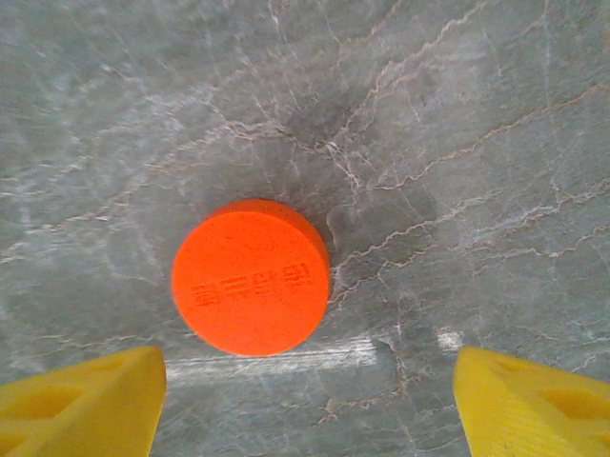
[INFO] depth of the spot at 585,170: 121 millimeters
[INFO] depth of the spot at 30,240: 138 millimeters
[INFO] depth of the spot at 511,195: 124 millimeters
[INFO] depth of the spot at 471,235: 129 millimeters
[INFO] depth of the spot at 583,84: 114 millimeters
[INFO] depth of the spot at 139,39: 117 millimeters
